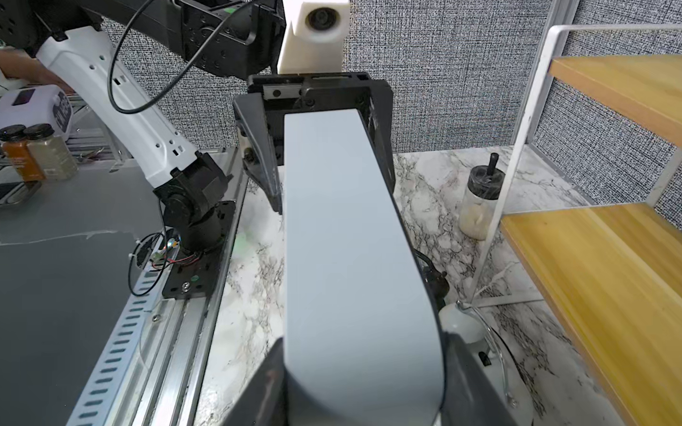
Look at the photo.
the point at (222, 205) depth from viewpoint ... 659 millimeters
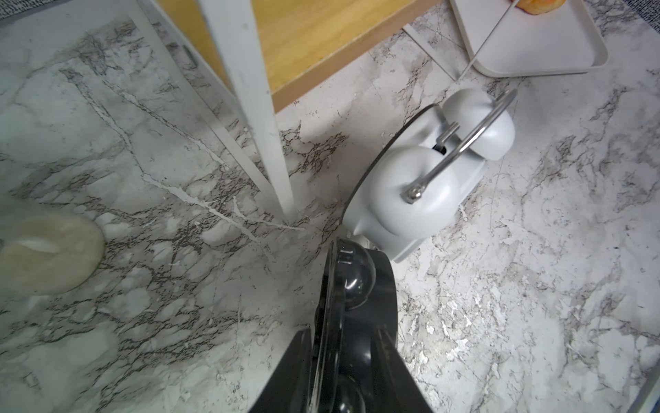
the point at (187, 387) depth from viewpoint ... 185 millimeters
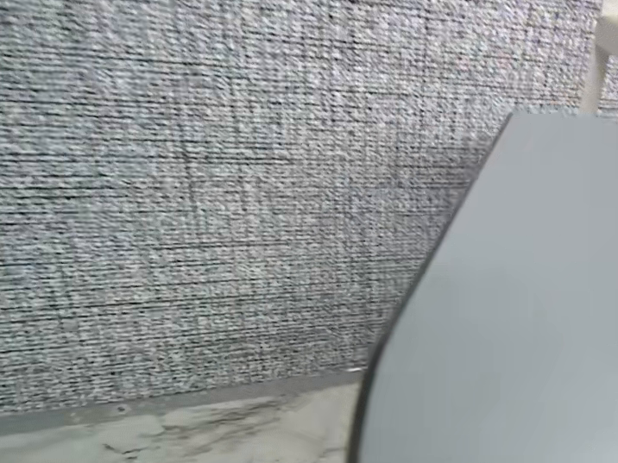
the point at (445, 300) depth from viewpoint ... 66 millimeters
